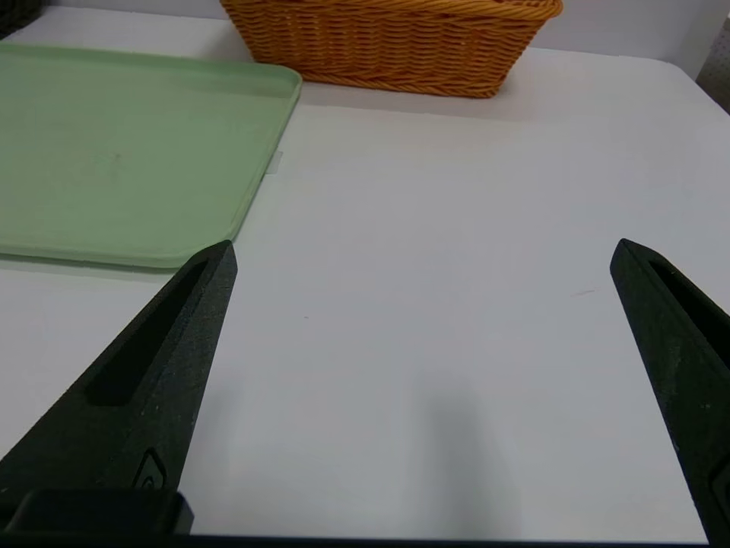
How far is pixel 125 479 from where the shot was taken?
6.7 centimetres

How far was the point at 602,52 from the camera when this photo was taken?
1.830 ft

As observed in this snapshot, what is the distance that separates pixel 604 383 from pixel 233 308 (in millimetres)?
181

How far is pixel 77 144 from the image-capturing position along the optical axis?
352mm

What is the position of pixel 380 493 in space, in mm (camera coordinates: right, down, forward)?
(6, 82, 184)

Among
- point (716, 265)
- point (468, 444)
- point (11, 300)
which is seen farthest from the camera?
point (716, 265)

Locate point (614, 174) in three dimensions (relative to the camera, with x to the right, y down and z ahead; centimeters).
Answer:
(18.6, -7.4, 36.1)

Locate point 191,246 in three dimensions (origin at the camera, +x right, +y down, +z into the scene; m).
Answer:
(-0.097, -0.016, 0.279)

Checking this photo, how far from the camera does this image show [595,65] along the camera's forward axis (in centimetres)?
53.1

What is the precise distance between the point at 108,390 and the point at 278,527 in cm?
12.0

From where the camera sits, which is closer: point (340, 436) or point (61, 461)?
point (61, 461)

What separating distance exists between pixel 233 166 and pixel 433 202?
13.9 cm

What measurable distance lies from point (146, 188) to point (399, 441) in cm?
22.9

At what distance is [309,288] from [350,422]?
81 mm

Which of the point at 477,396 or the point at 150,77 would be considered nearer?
the point at 477,396

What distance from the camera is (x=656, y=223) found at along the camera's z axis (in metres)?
0.318

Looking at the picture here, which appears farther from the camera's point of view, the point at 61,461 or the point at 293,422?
the point at 293,422

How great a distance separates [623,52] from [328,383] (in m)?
0.552

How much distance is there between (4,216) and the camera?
29.1 centimetres

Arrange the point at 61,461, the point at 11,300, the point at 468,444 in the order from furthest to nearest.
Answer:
the point at 11,300 → the point at 468,444 → the point at 61,461

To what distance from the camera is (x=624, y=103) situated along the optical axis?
1.505ft

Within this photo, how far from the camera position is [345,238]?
292mm

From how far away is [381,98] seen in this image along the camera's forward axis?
43.8cm
